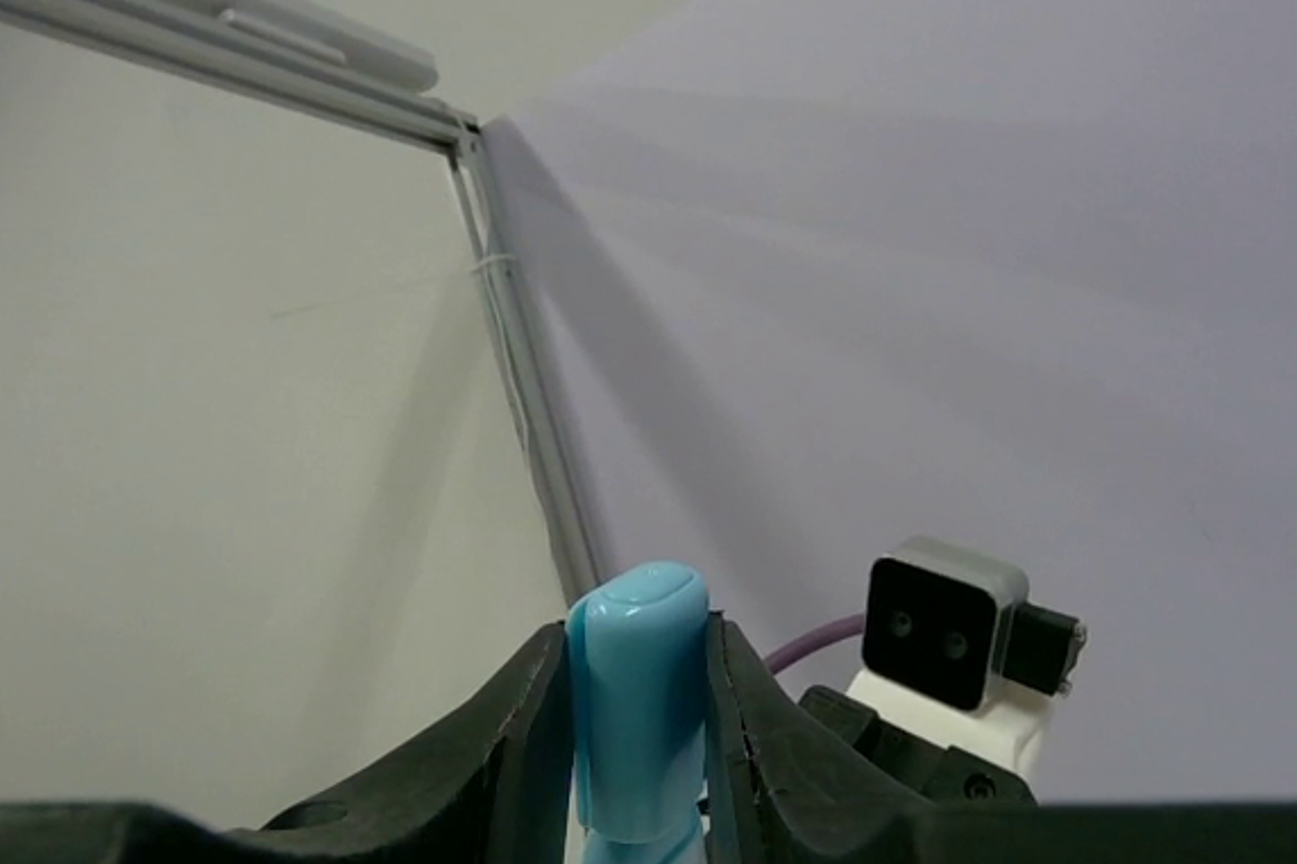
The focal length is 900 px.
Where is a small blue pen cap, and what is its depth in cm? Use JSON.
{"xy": [636, 631], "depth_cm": 13.4}
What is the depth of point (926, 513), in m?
0.599
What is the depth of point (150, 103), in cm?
85.4
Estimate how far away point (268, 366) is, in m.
0.863
